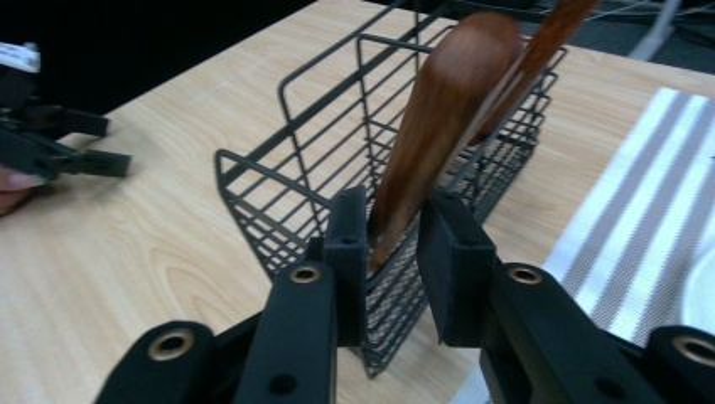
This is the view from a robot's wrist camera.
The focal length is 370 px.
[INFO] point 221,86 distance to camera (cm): 47.2
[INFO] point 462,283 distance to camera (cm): 7.5
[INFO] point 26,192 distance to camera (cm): 35.9
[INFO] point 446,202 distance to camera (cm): 9.3
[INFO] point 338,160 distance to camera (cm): 34.7
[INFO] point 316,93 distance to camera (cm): 43.0
